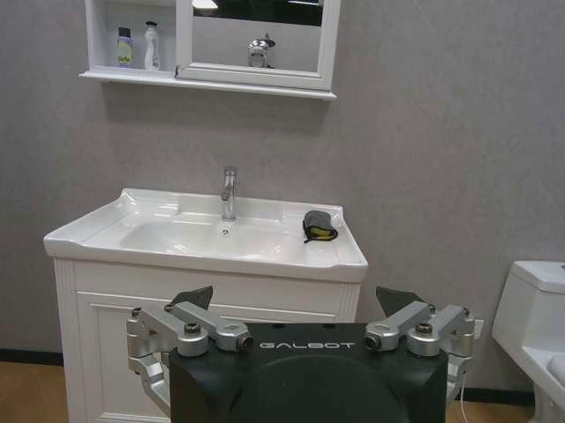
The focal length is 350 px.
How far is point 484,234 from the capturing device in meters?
1.25

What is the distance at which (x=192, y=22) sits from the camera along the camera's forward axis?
989 millimetres

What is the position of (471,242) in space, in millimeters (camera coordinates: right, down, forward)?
(717, 106, 1264)

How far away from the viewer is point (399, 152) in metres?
1.18

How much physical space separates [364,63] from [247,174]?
0.53 meters

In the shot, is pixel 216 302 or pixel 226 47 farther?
pixel 226 47

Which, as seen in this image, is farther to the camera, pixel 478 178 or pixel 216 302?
pixel 478 178

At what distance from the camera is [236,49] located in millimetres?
1033

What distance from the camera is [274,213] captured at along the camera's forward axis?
1221mm

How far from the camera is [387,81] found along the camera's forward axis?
1.12 metres

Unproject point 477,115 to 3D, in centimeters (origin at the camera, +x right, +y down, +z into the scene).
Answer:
(66.6, -33.1, 114.0)

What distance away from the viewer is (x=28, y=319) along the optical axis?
139.5 centimetres

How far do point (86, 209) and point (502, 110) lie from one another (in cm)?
150.1

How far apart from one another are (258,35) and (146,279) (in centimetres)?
76.7

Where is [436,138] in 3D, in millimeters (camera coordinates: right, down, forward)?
(539, -258, 1164)

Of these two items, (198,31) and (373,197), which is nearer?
(198,31)

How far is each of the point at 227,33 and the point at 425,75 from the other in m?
0.64

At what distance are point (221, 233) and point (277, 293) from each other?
38.0 centimetres

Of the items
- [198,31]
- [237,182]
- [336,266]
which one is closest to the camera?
[336,266]

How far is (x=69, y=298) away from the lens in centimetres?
84.3

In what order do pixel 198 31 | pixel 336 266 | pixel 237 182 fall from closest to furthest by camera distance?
pixel 336 266 → pixel 198 31 → pixel 237 182

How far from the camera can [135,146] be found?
1.19m

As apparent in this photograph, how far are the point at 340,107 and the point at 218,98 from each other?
40.7 cm
